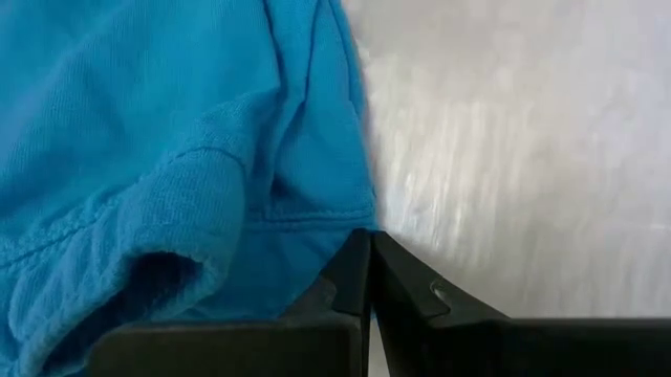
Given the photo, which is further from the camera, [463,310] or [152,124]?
[152,124]

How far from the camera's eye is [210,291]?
9.8 centimetres

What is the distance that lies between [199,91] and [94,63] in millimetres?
45

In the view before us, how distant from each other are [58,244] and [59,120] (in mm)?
46

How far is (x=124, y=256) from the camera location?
9.3 centimetres

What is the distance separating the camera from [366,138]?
0.110 m

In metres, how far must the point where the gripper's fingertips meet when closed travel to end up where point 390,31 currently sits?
0.072

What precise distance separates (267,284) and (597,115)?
108 mm

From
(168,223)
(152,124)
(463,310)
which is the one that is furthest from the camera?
(152,124)

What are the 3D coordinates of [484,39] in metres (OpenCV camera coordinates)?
(0.044, -0.046, 0.102)

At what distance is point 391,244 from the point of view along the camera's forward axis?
0.095m

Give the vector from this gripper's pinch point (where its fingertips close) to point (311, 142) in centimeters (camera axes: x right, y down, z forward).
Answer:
(-1.9, -3.5, 0.3)

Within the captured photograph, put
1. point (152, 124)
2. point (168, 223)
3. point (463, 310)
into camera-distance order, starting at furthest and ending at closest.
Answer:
point (152, 124)
point (168, 223)
point (463, 310)

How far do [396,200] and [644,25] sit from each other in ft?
0.266

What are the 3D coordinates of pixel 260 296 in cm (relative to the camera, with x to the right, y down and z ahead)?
(-2.5, 3.4, 11.0)

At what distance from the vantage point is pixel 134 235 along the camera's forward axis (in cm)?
9.1

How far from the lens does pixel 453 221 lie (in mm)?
100

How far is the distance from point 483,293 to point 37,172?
156 mm

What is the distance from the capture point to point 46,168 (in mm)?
121

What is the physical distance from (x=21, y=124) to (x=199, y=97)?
0.224 feet

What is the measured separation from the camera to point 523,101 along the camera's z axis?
0.317ft

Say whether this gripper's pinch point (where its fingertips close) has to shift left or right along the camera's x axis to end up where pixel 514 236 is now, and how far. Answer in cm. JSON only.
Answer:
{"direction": "right", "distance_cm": 4.0}

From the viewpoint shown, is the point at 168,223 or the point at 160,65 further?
the point at 160,65

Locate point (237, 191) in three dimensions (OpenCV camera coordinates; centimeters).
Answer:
(-3.1, 0.0, 10.4)

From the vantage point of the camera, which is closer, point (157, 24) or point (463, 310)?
point (463, 310)

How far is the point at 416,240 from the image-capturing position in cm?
10.4
